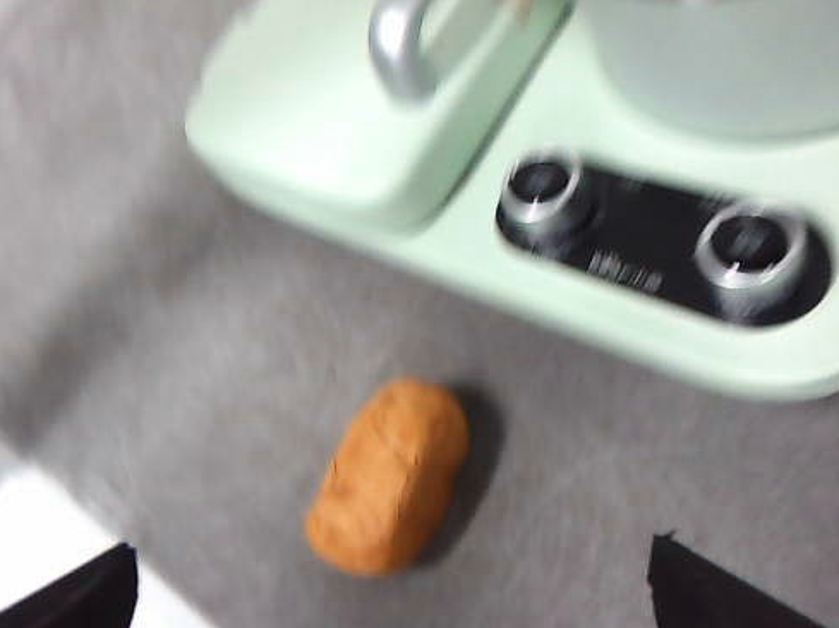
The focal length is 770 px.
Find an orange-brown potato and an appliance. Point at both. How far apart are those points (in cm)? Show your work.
Orange-brown potato: pixel (385, 493), depth ≈ 32.4 cm
Appliance: pixel (469, 138), depth ≈ 34.5 cm
Offset across the image ≈ 16.0 cm
Depth offset = 34.5 − 32.4 = 2.1 cm
Straight-line distance = √(offset across the image² + depth offset²) = √(16.0² + 2.1²) = 16.1 cm
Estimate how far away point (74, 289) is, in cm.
55.1
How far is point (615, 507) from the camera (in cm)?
32.6
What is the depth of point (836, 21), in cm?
24.0
